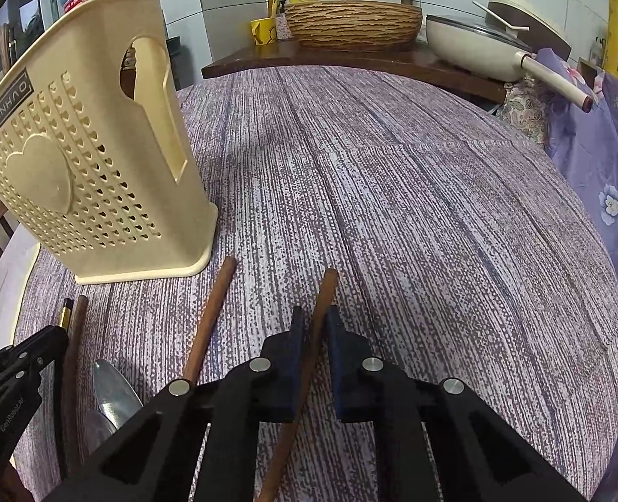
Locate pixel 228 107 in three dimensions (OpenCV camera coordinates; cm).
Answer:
(-11.0, -19.4, 30.8)

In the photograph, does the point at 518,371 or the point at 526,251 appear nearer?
the point at 518,371

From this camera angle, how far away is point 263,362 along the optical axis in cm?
8.0

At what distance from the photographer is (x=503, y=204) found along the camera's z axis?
16.8 centimetres

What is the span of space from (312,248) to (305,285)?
2.5 cm

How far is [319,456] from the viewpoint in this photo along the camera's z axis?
0.089 metres

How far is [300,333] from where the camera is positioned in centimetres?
10.1

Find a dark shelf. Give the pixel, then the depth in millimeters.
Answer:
(245, 63), 539 millimeters

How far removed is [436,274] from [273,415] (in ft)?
0.382

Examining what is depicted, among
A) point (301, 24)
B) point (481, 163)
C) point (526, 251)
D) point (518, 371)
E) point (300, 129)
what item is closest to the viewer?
point (518, 371)

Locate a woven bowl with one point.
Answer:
[352,18]

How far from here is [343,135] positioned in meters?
0.232

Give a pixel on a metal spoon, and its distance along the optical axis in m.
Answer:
(112, 391), 0.089 m

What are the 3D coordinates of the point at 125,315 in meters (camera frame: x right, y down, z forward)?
(-0.118, 0.042, 0.136)

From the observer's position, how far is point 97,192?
9.3 centimetres

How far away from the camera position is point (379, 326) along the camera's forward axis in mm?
125

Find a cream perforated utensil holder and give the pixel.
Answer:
[91,164]

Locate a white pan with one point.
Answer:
[477,44]

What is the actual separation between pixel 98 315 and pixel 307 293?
14.8cm

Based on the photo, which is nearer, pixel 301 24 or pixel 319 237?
pixel 319 237

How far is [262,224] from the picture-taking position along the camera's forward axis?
17.1 centimetres

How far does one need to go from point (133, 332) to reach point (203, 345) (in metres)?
0.053
